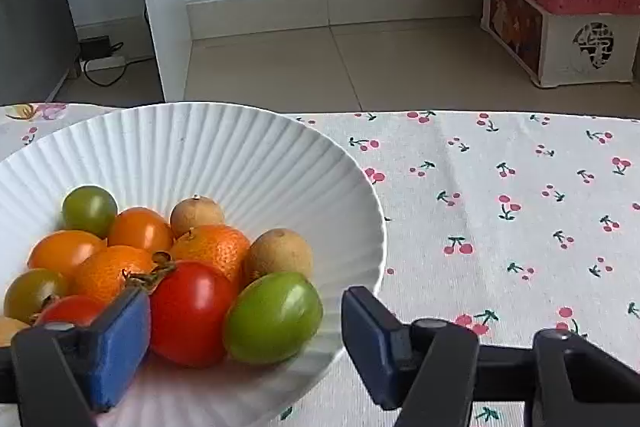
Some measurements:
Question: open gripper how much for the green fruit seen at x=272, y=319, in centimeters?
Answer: I'd estimate 3.5 cm.

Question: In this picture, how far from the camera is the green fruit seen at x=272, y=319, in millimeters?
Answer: 174 mm from the camera.

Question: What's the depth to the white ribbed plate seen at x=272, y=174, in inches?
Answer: Around 10.7 in.

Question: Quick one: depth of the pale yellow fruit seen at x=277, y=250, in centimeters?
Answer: Maybe 20.6 cm.

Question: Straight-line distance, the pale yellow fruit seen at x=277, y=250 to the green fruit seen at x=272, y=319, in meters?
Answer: Close to 0.037 m.

